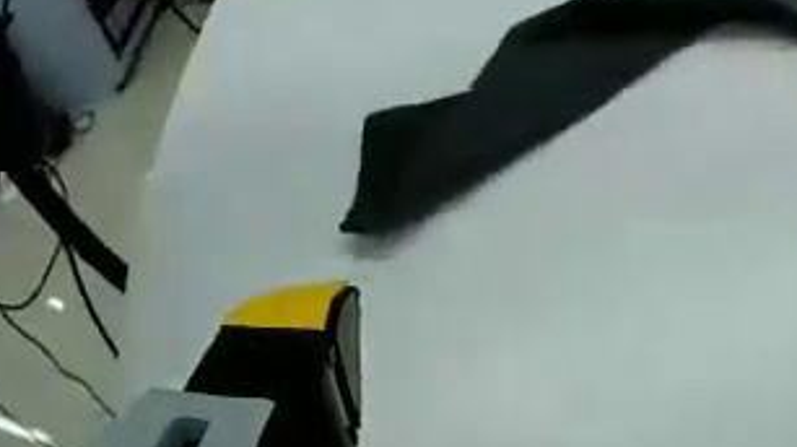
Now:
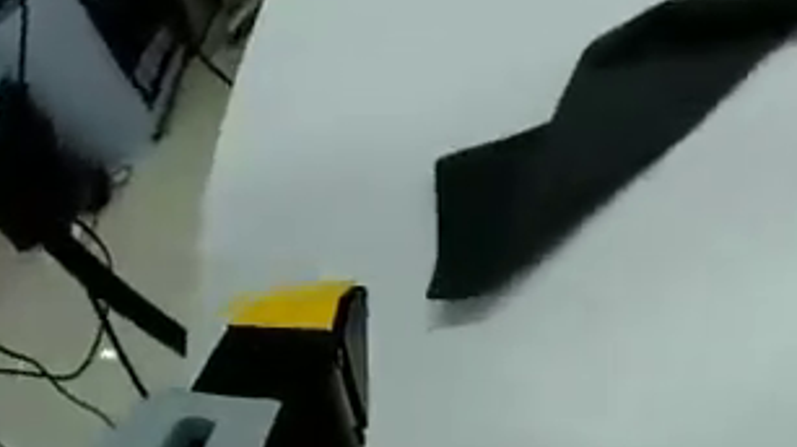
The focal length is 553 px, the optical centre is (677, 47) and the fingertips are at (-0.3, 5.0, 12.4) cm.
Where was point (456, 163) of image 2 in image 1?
[383, 120]
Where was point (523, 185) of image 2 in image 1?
[429, 141]
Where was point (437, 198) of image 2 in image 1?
[362, 150]
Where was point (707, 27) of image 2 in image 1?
[629, 18]
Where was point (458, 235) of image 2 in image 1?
[373, 180]
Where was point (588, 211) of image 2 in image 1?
[490, 172]
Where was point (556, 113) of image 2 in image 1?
[476, 82]
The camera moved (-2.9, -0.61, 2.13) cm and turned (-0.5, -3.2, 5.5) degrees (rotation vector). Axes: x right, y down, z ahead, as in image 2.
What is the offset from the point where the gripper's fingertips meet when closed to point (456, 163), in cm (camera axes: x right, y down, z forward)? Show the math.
Match in image 1: (383, 120)
Lens distortion: too large to triangulate
Estimated depth ≈ 24.1 cm
Right of the camera ≈ -10.4 cm
Down from the camera ≈ 5.4 cm
From the fingertips = (right, down, depth) − fingertips = (-10.4, 5.4, 24.1) − (-0.3, 5.0, 12.4) = (-10.1, 0.4, 11.7) cm
Is that point where the fingertips would close? no
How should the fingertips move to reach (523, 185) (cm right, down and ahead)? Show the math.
Match in image 1: (429, 141)
Lens distortion: too large to triangulate
Estimated depth ≈ 22.8 cm
Right of the camera ≈ -6.7 cm
Down from the camera ≈ 6.0 cm
From the fingertips = (right, down, depth) − fingertips = (-6.7, 6.0, 22.8) − (-0.3, 5.0, 12.4) = (-6.4, 1.0, 10.4) cm
Is that point where the fingertips would close? no
